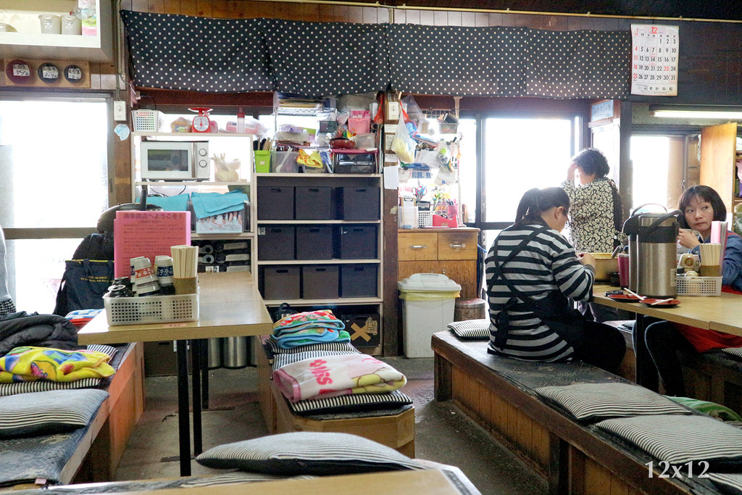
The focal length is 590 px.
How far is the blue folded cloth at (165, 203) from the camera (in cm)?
417.2
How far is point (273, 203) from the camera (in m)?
4.555
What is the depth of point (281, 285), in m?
4.609
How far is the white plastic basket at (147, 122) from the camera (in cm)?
441.8
